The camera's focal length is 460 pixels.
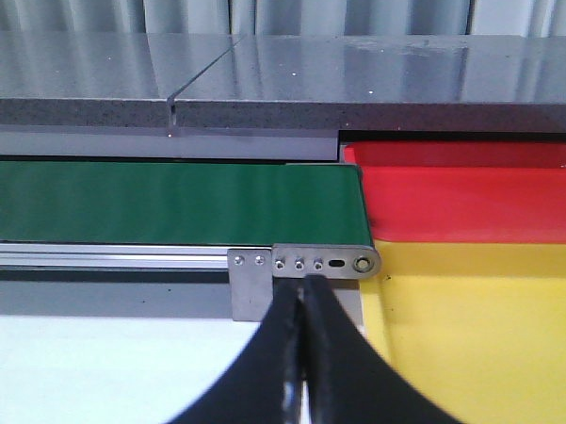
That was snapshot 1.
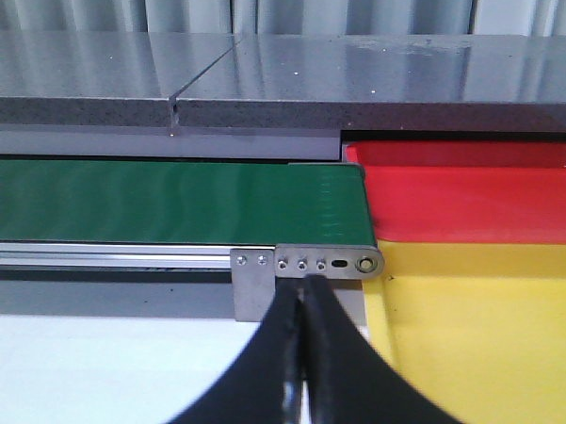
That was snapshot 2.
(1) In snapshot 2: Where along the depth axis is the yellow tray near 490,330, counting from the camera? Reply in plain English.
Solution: From where the picture was taken, the yellow tray near 490,330 is about 357 mm away.
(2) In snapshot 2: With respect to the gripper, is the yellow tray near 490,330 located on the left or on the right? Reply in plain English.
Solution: The side of the gripper that the yellow tray near 490,330 is on is the right.
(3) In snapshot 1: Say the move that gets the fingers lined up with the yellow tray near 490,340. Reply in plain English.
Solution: Depth aside, aligning with the yellow tray near 490,340 needs a move of 138 mm right and 158 mm down.
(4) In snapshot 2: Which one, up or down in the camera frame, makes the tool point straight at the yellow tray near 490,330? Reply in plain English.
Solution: From the wrist cam's viewpoint, getting the tool on the yellow tray near 490,330 means going down.
